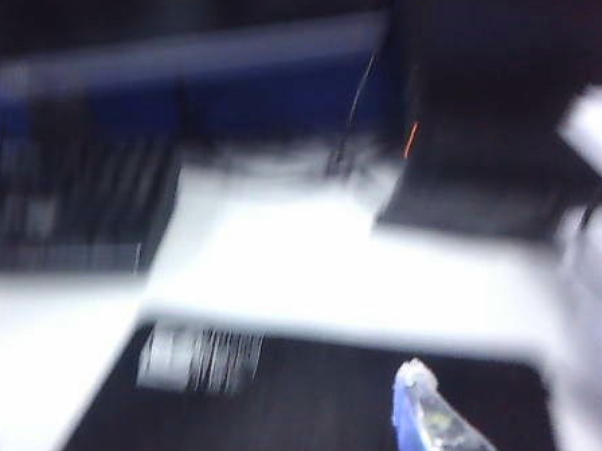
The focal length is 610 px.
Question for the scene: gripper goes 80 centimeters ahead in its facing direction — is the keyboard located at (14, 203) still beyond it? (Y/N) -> N
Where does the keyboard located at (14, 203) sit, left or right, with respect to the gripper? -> Left, as far as I can tell.
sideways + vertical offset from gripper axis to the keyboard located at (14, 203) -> Move the gripper 16.3 centimeters left and 21.7 centimeters down.
